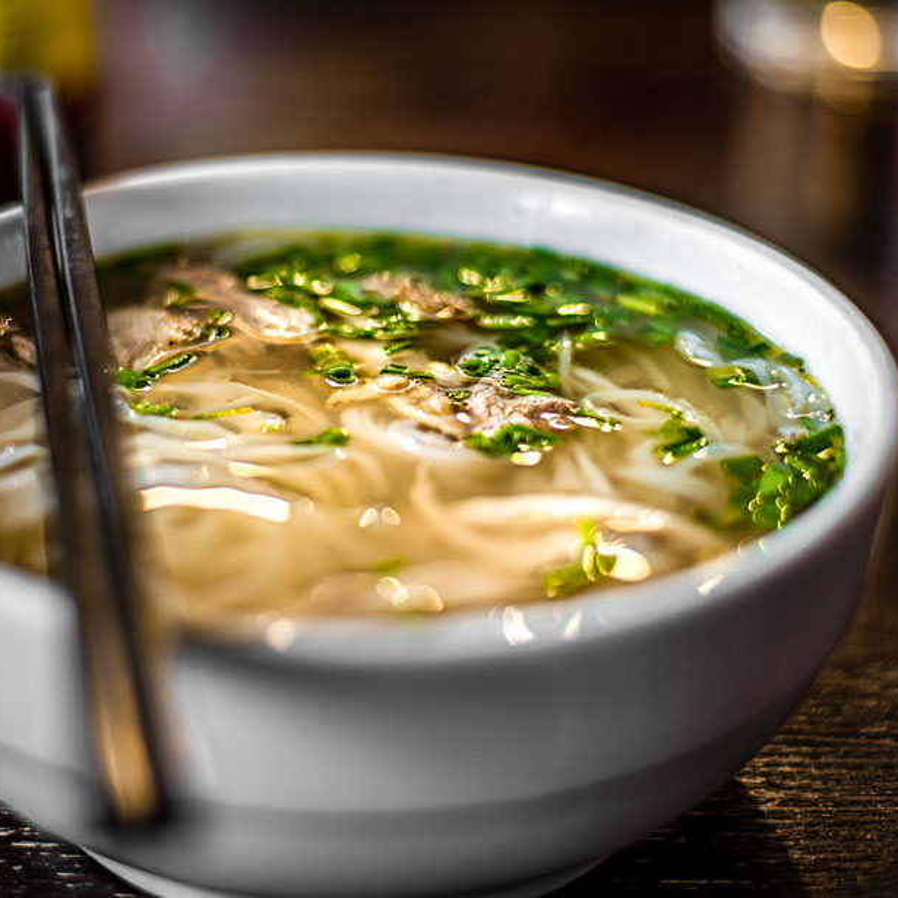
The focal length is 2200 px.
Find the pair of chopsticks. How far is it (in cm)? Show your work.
Location: (87, 468)
Endpoints: (38, 79), (133, 822)
Size in the image = √((133 - 38)² + (822 - 79)²) = 749 px
Actual size ≈ 12.4 cm
Depth = focal length · actual size / size in the image = 2200 · 12.4 / 749 = 36.4 cm
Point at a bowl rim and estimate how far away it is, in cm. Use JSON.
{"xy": [432, 631], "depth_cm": 34.4}
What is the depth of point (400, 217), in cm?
52.5
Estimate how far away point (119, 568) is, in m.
0.34
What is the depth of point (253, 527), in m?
0.41
